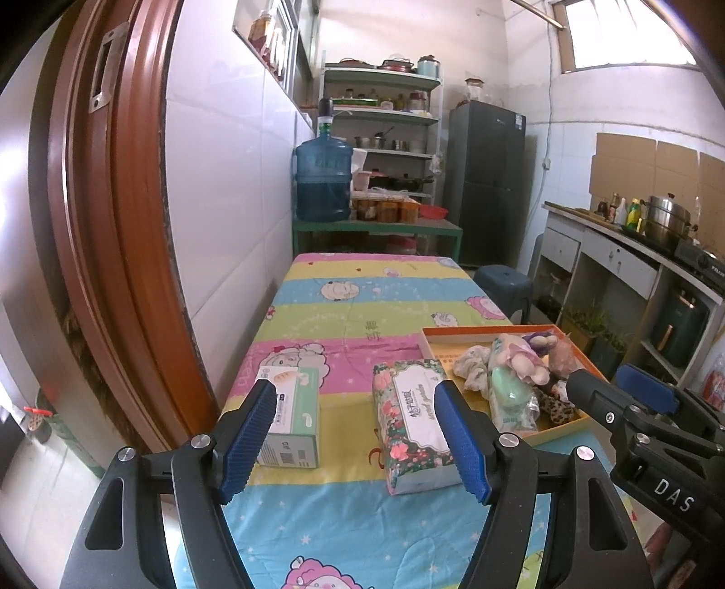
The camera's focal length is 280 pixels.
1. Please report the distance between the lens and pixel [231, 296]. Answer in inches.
Pixel [231, 296] sits about 20.1 inches away.
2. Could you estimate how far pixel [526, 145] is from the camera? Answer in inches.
81.4 inches.
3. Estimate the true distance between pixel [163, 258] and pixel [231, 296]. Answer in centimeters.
Around 24.2 centimeters, point to point.
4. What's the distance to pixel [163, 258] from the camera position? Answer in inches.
Approximately 10.8 inches.
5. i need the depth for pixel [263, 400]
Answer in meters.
0.102 meters or so.
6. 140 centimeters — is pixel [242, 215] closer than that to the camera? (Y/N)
Y
